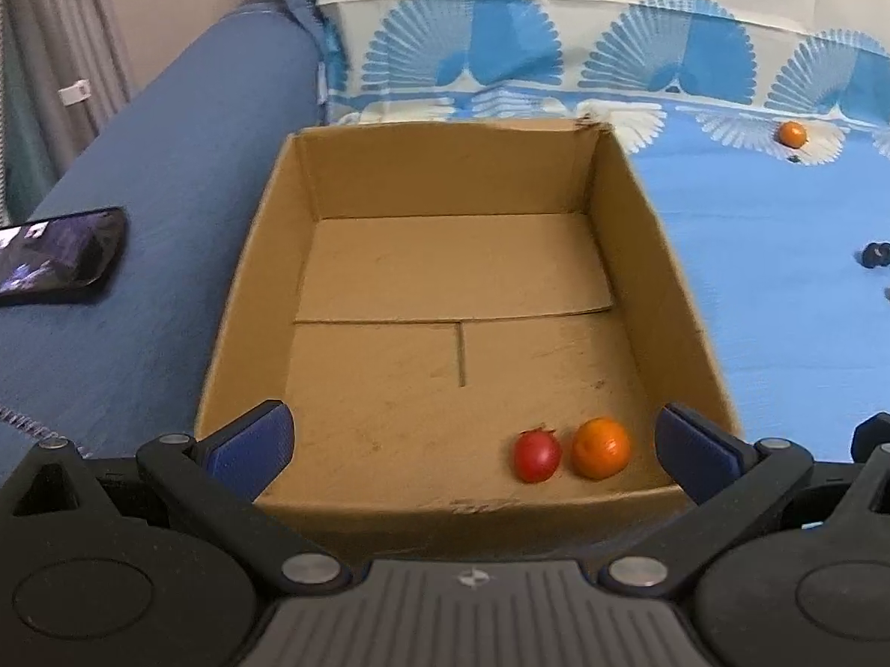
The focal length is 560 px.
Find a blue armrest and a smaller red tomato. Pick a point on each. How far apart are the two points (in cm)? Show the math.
Blue armrest: at (109, 374), depth: about 27.3 cm
Smaller red tomato: at (537, 449), depth: about 33.9 cm
Difference in the image plane: about 26.0 cm
Depth difference = 33.9 - 27.3 = 6.6 cm
Straight-line distance = sqrt(difference in the image plane^2 + depth difference^2) = sqrt(26.0^2 + 6.6^2) = 26.8 cm
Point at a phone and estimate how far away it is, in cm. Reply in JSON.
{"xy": [50, 260], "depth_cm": 28.5}
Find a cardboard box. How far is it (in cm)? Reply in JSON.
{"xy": [441, 290], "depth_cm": 47.4}
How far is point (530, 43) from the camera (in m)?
0.703
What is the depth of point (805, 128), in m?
0.717
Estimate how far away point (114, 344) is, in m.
0.284
